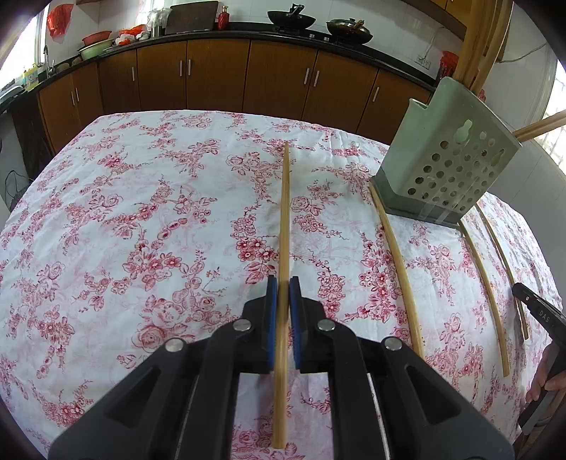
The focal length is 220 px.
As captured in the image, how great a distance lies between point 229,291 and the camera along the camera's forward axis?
0.408 ft

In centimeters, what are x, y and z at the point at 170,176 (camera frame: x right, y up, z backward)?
(-10.2, 5.0, -17.6)

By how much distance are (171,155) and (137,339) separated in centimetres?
17.7

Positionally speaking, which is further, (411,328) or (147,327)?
(411,328)

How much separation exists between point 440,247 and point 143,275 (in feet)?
0.867

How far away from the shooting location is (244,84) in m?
1.075

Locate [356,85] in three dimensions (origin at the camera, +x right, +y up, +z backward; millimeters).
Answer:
(448, 875, -1042)

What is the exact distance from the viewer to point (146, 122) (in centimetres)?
23.9

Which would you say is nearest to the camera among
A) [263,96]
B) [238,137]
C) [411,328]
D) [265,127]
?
[411,328]

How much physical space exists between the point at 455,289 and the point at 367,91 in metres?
1.338

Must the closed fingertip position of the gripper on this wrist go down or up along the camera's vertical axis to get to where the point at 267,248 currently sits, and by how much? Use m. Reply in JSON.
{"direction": "up", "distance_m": 0.023}

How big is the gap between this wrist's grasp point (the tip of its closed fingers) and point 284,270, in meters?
0.011

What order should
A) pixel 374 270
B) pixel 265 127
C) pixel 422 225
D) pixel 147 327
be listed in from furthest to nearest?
1. pixel 265 127
2. pixel 422 225
3. pixel 374 270
4. pixel 147 327

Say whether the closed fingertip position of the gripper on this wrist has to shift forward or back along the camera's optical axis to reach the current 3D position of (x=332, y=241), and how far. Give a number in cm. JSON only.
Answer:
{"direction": "forward", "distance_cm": 3.2}

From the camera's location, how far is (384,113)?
1.157 m

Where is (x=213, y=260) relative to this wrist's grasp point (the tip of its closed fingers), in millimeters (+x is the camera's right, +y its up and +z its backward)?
(-44, 15, -4)

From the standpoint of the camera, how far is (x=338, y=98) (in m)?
1.121

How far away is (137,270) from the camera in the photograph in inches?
4.62

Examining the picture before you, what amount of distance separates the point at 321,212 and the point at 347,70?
4.144ft

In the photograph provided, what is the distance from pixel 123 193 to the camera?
15.5cm

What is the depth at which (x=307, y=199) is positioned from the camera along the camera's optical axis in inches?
7.39

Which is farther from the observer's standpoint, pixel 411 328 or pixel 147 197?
pixel 147 197

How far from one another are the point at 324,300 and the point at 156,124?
295 millimetres

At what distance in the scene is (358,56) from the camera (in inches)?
35.03

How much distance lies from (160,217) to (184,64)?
136.2 centimetres

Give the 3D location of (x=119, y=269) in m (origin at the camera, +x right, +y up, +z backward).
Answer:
(-0.108, -0.026, -0.114)
